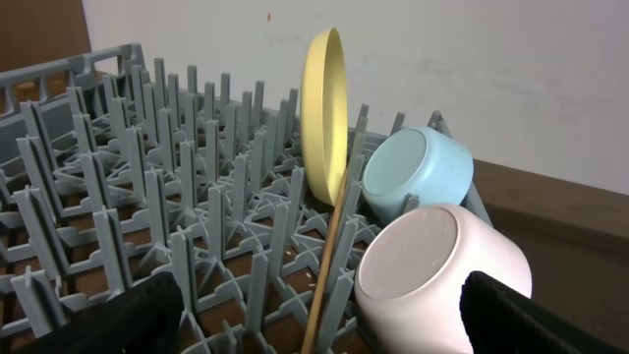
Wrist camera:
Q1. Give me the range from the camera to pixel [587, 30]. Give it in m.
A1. Roughly 0.484 meters

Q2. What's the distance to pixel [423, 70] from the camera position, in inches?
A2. Roughly 21.6 inches

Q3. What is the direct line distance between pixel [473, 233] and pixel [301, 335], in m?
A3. Roughly 0.147 meters

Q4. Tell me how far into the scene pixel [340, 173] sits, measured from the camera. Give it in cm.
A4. Roughly 39.0 centimeters

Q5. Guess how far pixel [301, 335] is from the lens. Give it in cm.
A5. Roughly 24.3 centimeters

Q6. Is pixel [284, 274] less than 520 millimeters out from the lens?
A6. Yes

